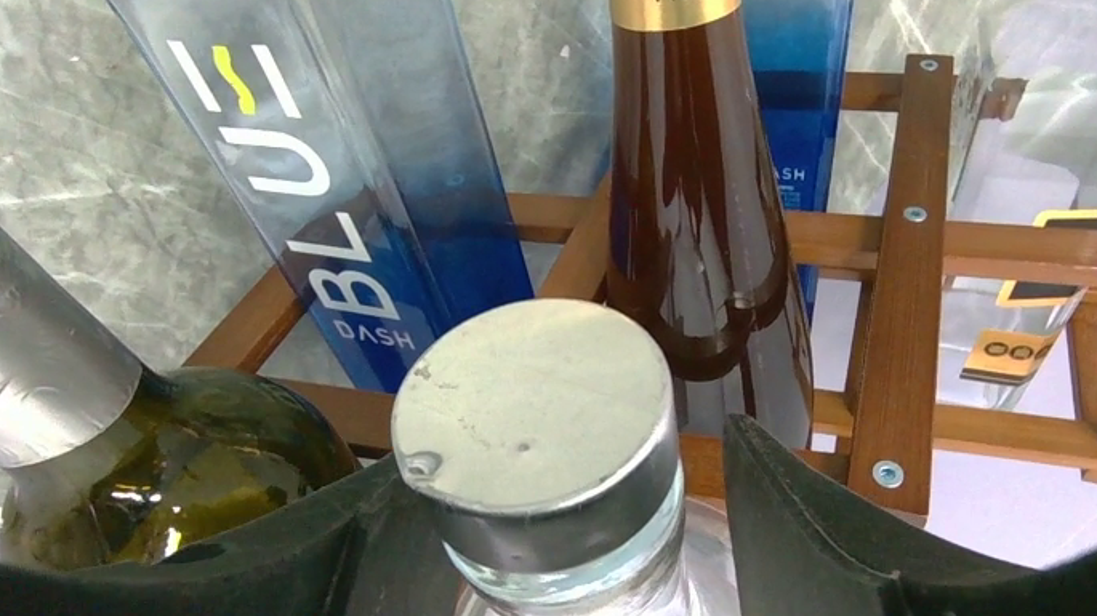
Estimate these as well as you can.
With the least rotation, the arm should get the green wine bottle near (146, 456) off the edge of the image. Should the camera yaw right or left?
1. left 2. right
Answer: 2
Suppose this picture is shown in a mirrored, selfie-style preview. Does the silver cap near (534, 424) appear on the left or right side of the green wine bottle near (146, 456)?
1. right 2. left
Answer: 2
